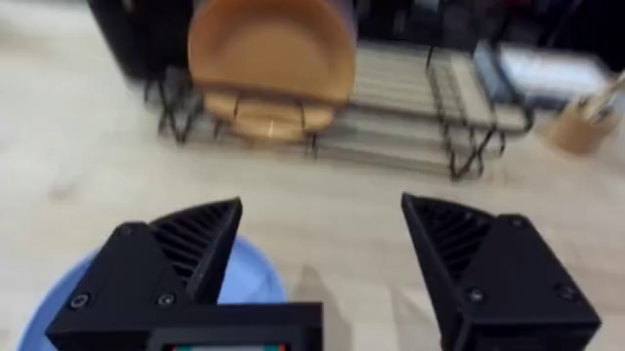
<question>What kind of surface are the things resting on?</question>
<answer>A pale, wood-like surface</answer>
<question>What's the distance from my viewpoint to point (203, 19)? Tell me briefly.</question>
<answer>I'd estimate 0.359 metres.</answer>
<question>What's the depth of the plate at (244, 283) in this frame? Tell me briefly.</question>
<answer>I'd estimate 0.289 metres.</answer>
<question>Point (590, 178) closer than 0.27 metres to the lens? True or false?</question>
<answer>False</answer>
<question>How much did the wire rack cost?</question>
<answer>The photo can't tell us that.</answer>
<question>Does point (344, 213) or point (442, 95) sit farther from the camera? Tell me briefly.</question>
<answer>Point (442, 95).</answer>
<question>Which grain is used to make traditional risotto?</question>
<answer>Rice</answer>
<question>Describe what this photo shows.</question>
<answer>Two black gripper fingers reach in from the bottom of a blurry view of a light surface. A blue, round, plate-like item is partly hidden behind the left finger. Farther back, a dark wire rack holds an orange-brown round dish, with other blurry items around it.</answer>
